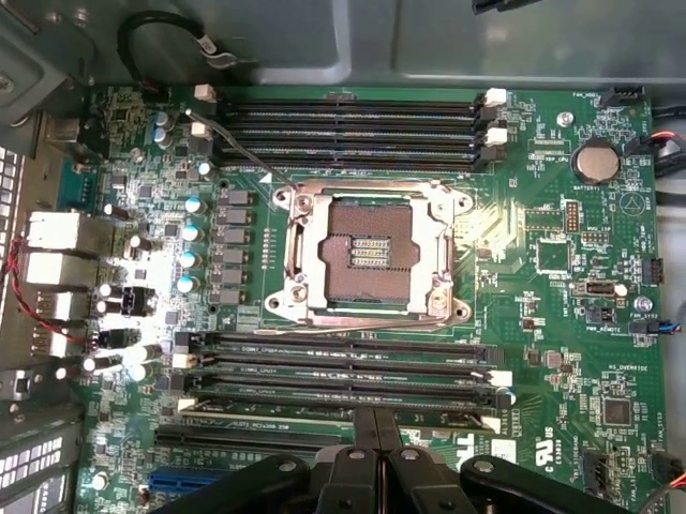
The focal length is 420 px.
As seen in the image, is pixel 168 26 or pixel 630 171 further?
pixel 630 171

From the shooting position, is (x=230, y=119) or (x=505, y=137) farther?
(x=230, y=119)

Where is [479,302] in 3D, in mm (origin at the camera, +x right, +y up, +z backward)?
(69, -20, -210)

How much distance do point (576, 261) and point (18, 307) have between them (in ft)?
0.886

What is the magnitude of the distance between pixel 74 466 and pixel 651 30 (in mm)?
331

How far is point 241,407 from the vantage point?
0.673 feet

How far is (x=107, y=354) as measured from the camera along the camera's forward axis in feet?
0.718

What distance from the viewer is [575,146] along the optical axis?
21.7 centimetres

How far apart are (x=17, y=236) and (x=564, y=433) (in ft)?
0.897

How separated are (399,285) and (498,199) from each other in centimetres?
6.8

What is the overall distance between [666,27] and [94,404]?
313 mm

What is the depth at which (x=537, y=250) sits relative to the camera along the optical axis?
211 millimetres

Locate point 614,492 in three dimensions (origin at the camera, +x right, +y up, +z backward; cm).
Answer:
(12.7, -10.7, -19.4)

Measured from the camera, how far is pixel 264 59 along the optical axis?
0.715ft

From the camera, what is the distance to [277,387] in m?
0.209

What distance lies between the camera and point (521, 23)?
0.577 feet

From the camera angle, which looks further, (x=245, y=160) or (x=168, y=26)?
(x=245, y=160)

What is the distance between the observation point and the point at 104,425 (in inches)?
8.43

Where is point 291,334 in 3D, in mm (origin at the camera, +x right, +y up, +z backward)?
(-26, -37, -212)

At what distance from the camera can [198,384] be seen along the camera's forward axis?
0.661ft

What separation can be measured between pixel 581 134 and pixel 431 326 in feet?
0.417
